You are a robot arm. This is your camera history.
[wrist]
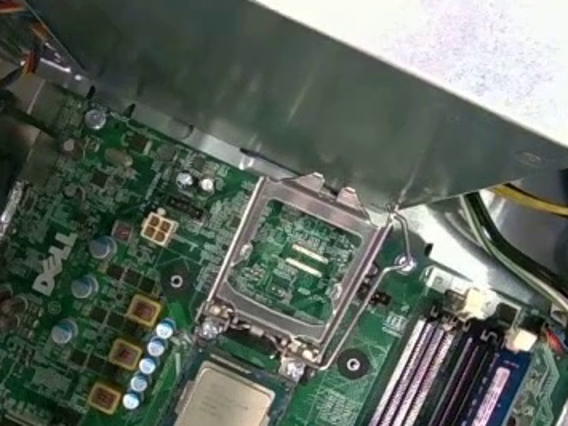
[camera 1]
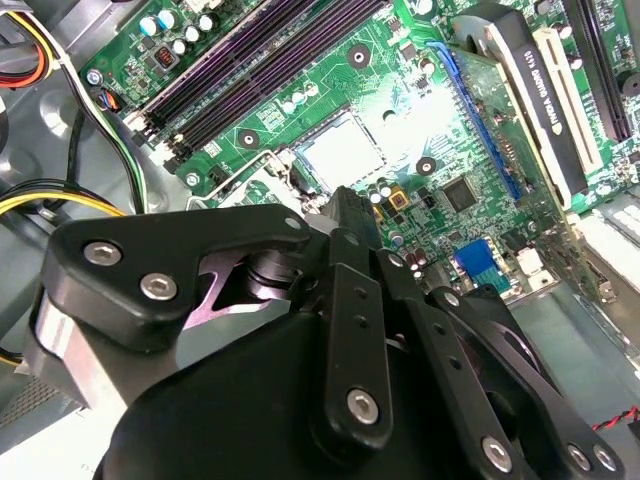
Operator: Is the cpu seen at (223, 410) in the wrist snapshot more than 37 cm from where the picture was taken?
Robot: No.
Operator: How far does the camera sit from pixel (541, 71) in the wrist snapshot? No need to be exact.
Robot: The depth is 11 cm.
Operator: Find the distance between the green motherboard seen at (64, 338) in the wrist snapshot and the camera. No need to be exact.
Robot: 23 cm or so.
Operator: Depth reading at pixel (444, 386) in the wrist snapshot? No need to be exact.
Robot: Around 24 cm.
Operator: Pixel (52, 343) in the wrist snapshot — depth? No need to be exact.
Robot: That's 24 cm.
